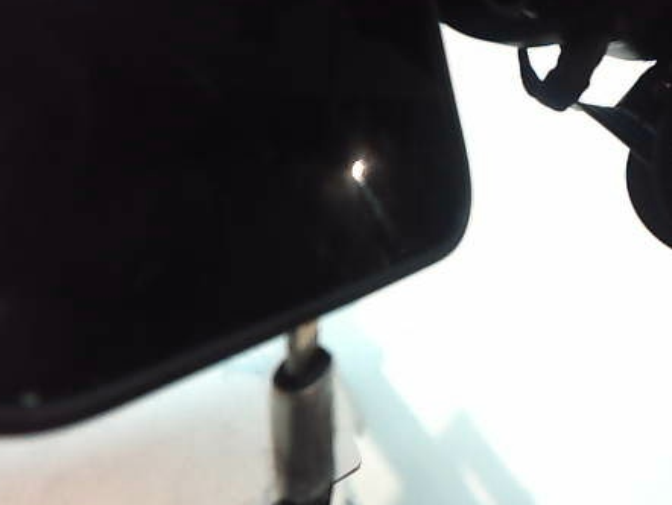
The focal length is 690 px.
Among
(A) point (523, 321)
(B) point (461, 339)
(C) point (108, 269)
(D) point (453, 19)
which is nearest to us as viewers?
(C) point (108, 269)

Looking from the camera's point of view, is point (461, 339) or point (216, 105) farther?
point (461, 339)

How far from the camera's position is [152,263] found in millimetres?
63

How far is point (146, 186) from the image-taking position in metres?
0.064

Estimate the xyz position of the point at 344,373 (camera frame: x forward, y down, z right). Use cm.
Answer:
(32.9, 5.8, 0.4)

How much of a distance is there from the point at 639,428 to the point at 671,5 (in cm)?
39.3

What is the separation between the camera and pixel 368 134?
0.287 ft

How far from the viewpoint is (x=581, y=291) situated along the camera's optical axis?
0.527m

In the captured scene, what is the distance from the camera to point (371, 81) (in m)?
0.089

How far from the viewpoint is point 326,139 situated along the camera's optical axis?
0.269ft

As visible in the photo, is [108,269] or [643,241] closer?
[108,269]

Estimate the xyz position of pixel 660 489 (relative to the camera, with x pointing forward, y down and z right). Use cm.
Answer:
(45.8, 16.0, 22.0)

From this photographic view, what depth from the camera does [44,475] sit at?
0.208 m

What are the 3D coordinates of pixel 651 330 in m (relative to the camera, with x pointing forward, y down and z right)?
(0.573, 0.067, 0.268)

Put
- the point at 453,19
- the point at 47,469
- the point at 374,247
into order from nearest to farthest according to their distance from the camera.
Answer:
the point at 374,247 < the point at 453,19 < the point at 47,469

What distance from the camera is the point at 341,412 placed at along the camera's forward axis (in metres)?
0.315

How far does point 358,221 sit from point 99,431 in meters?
0.172

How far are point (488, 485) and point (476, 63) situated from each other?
0.393 meters

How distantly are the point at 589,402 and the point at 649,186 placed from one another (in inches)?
11.83

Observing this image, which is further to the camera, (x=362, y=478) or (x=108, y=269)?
(x=362, y=478)

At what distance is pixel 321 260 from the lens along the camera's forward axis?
78mm

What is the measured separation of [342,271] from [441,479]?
0.922ft
